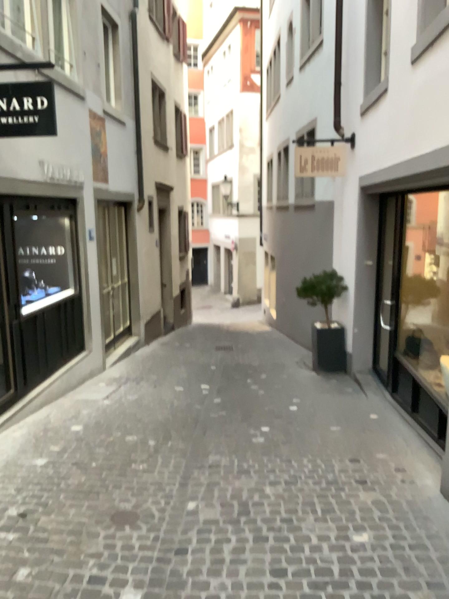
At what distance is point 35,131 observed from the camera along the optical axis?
3771 millimetres

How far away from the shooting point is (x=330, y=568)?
2.56m

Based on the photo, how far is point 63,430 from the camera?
4676mm

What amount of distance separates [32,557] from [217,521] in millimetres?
1047

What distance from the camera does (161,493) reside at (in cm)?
345

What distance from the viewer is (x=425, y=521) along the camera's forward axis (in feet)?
9.80

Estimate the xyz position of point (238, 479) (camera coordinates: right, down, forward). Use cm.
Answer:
(10, 133, 368)

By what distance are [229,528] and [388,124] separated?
3447 millimetres

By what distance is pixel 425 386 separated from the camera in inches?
177

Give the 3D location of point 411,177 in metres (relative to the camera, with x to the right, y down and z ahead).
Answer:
(1.56, -1.00, 4.22)

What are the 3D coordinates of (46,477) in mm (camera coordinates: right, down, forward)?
(-1294, 1300, 3652)

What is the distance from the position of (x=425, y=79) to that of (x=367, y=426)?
9.87 ft

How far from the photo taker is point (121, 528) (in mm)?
2980

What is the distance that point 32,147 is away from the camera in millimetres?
3881

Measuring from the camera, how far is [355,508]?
3188mm

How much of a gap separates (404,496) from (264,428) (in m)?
1.70
